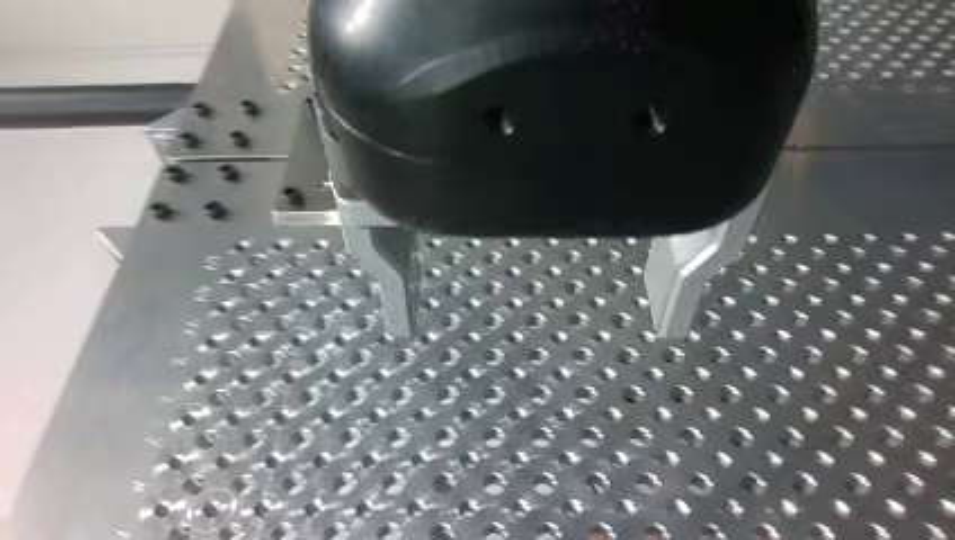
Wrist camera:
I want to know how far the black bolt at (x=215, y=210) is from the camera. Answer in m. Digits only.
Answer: 0.369
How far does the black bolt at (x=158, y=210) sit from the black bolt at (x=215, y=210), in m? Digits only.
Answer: 0.032
